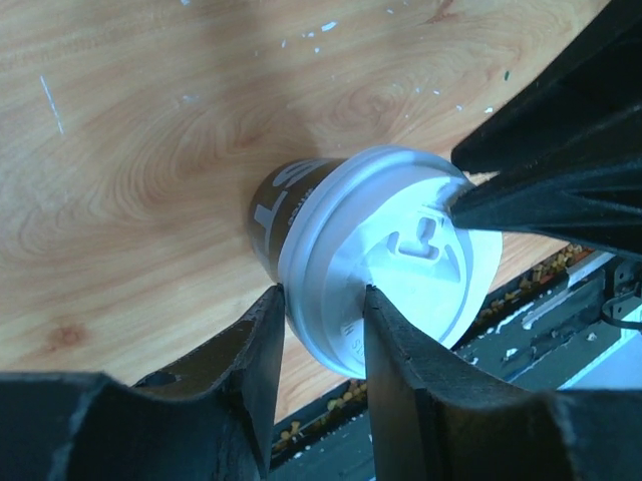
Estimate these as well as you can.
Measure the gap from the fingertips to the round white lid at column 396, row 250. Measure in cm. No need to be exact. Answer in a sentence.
The round white lid at column 396, row 250 is located 3 cm from the end effector's fingertips.
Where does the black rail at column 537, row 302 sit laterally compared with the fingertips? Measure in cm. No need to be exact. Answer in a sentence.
The lateral offset of the black rail at column 537, row 302 from the gripper fingertips is 18 cm to the right.
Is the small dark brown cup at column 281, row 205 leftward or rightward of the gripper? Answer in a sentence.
The side of the gripper that the small dark brown cup at column 281, row 205 is on is the left.
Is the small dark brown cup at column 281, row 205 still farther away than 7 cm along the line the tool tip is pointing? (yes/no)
no
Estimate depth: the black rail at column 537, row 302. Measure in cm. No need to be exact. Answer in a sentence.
The camera sees the black rail at column 537, row 302 at a depth of 37 cm.
